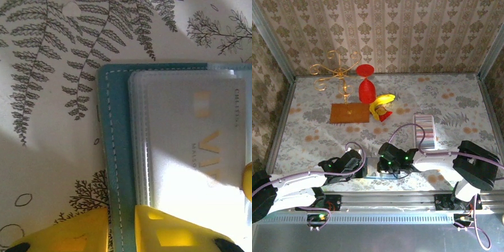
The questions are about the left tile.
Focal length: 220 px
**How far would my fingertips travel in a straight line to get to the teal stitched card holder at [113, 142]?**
Approximately 3.2 centimeters.

